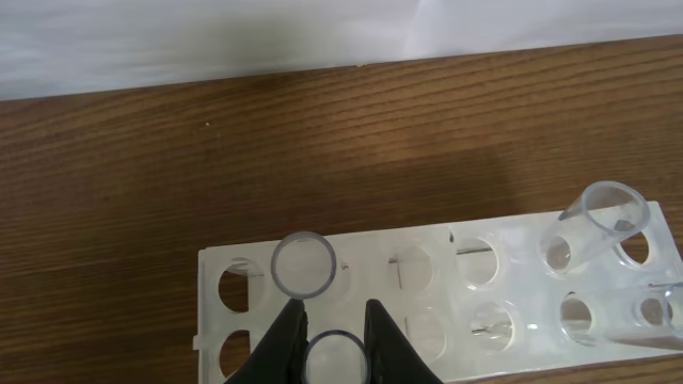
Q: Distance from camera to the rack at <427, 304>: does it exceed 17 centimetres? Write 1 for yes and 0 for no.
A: 0
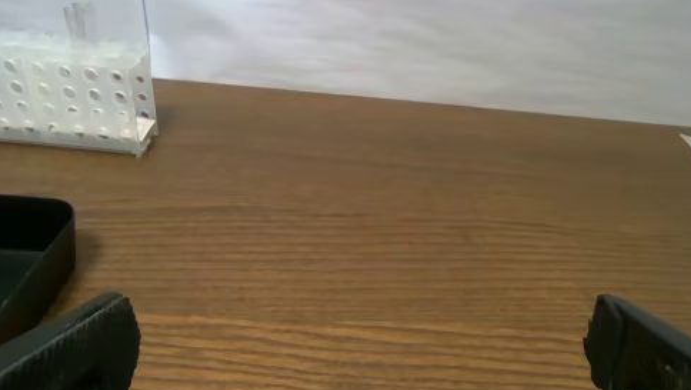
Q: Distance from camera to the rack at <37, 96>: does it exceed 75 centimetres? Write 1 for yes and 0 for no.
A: 0
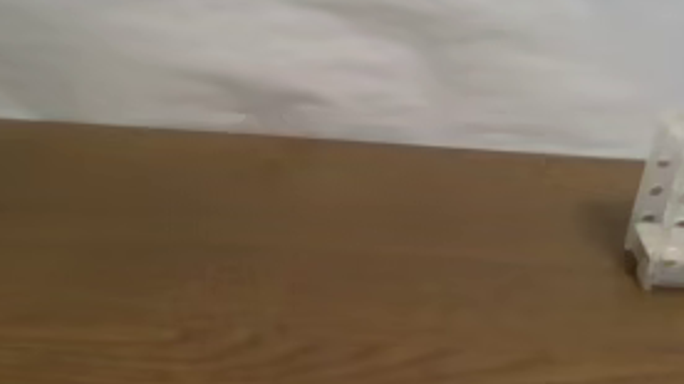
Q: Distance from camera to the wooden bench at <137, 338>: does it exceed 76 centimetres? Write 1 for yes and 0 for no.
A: 0
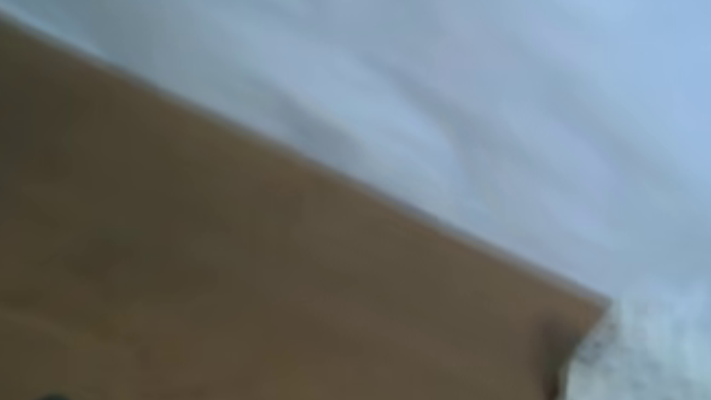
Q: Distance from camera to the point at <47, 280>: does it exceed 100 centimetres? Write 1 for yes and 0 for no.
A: 0
